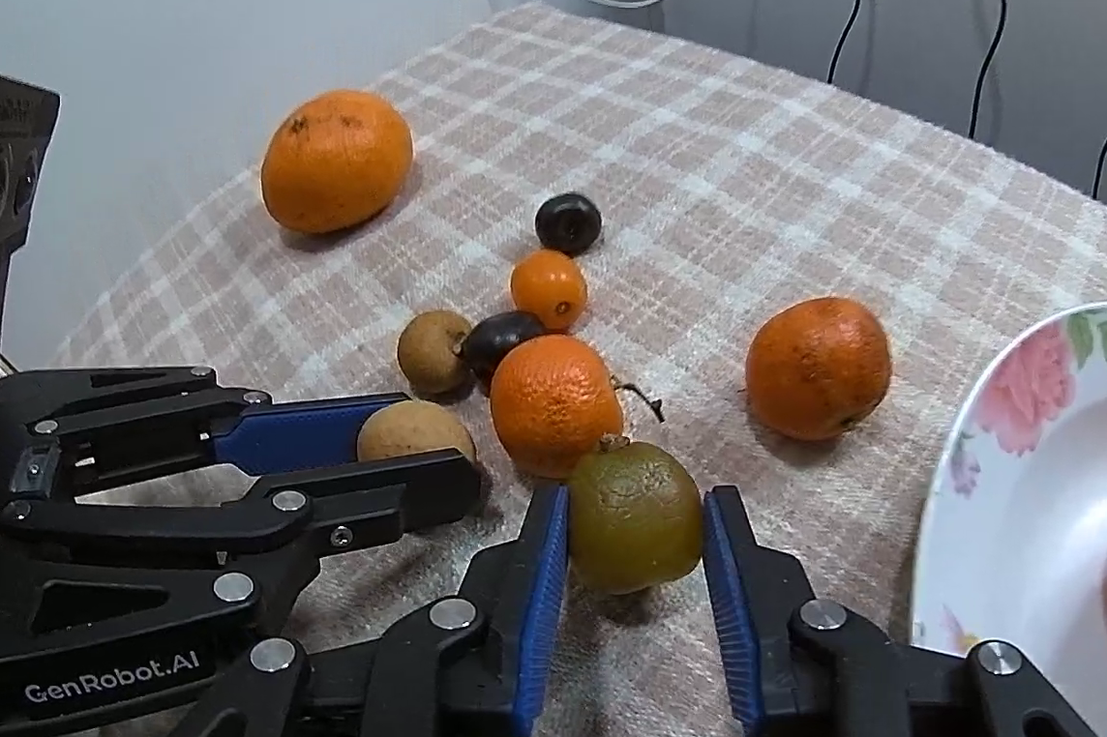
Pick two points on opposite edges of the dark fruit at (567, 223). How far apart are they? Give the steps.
Actual size ≈ 2.3 cm
Edges: (546, 202), (590, 246)
Size in pixels = √((590 - 546)² + (246 - 202)²) = 62 px
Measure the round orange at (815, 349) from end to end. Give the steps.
Actual size ≈ 3.5 cm
Edges: (810, 299), (826, 438)
Size in pixels = √((826 - 810)² + (438 - 299)²) = 140 px
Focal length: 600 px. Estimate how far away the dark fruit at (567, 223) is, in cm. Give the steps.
Distance from the camera = focal length · actual size / size in pixels = 600 · 2.3 / 62 = 22.3 cm
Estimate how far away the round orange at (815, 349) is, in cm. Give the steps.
Distance from the camera = focal length · actual size / size in pixels = 600 · 3.5 / 140 = 15.0 cm
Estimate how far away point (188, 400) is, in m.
0.126
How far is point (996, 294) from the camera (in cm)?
18.3
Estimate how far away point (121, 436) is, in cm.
10.9
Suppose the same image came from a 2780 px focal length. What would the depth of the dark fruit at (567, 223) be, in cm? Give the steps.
Distance from the camera = focal length · actual size / size in pixels = 2780 · 2.3 / 62 = 103.1 cm
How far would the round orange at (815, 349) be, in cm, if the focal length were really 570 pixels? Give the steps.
Distance from the camera = focal length · actual size / size in pixels = 570 · 3.5 / 140 = 14.2 cm
